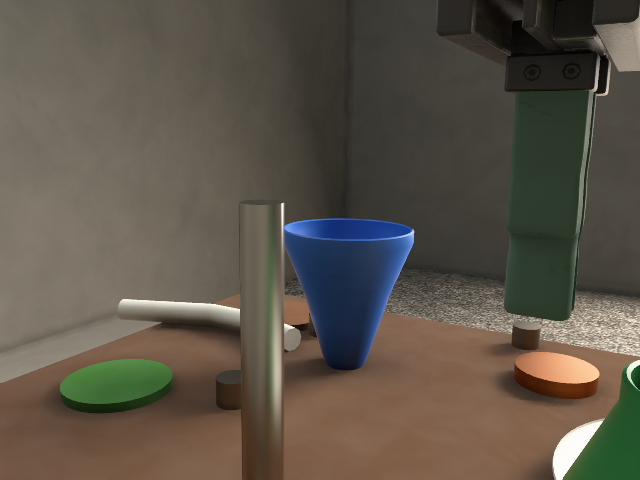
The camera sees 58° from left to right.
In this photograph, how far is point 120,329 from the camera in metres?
2.463

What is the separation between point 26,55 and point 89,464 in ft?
7.178

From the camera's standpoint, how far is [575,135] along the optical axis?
173 mm

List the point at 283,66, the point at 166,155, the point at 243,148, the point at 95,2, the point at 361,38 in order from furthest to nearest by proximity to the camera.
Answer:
the point at 361,38
the point at 283,66
the point at 243,148
the point at 166,155
the point at 95,2

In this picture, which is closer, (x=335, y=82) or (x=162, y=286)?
(x=162, y=286)

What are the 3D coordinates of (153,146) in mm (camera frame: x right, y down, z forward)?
(-797, -448, 2757)

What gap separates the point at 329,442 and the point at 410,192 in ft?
13.051

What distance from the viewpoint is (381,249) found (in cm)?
47.6

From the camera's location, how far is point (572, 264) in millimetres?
185

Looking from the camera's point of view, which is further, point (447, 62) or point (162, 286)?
point (447, 62)

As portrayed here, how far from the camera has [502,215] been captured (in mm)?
3990

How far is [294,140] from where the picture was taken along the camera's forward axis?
3836 millimetres

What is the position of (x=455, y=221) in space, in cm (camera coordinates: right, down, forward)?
(97.9, -13.4, 416.2)

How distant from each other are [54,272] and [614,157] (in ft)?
10.641

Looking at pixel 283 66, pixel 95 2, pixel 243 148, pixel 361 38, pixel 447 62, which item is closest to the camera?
pixel 95 2

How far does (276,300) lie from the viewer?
0.303 meters

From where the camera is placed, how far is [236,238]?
339.5cm

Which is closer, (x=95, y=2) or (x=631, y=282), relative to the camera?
(x=95, y=2)

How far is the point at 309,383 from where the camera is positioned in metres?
0.505

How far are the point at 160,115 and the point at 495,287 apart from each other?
239.4 cm

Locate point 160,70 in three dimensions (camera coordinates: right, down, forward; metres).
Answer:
(-0.761, -0.809, 2.747)

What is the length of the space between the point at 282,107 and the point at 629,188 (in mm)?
2229

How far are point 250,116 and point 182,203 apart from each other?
2.457 feet
